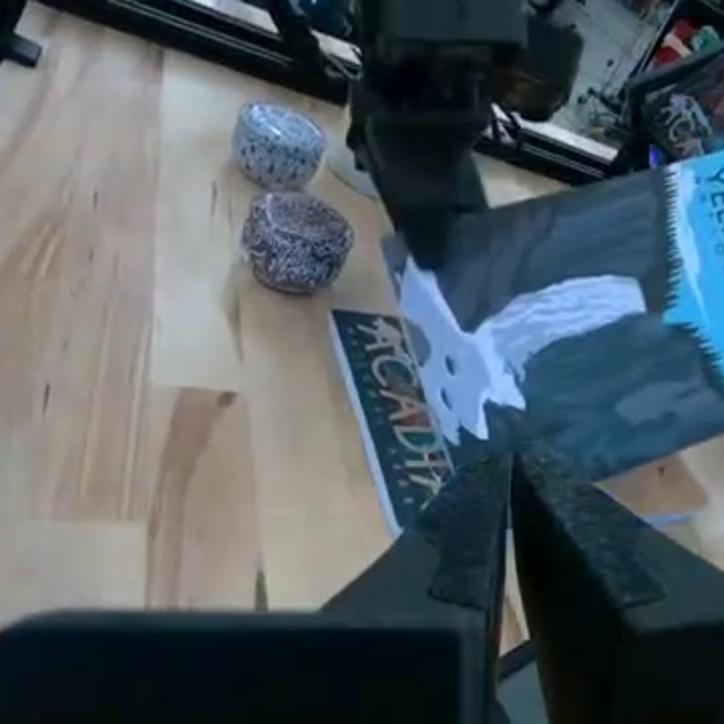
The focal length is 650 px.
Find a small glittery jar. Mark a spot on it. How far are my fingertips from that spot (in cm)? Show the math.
Where the fingertips would meet: pixel (516, 472), depth ≈ 10.9 cm
Small glittery jar: pixel (298, 234), depth ≈ 36.4 cm
Ahead = object depth − fingertip depth = 36.4 − 10.9 = 25.5 cm
Right of the fingertips ≈ -9.7 cm
Down from the fingertips ≈ -8.9 cm
Distance = √(ahead² + right² + down²) = √(25.5² + (-9.7)² + (-8.9)²) = 28.7 cm
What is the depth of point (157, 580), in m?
0.236
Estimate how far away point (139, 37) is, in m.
0.532
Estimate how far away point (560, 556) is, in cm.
7.3
